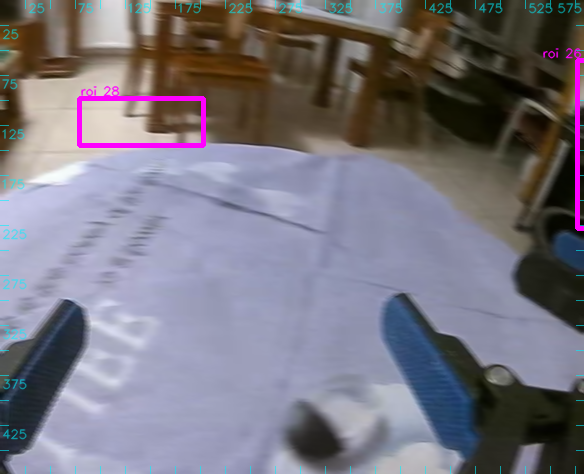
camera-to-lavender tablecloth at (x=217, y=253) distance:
266mm
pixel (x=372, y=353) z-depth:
227mm
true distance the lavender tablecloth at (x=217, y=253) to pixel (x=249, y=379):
104mm
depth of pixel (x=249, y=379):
193mm
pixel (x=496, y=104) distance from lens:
2905mm
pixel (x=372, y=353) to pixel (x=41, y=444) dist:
195mm
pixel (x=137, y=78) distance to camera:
2015mm
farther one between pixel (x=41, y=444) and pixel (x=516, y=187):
pixel (x=516, y=187)
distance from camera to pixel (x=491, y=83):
2799mm
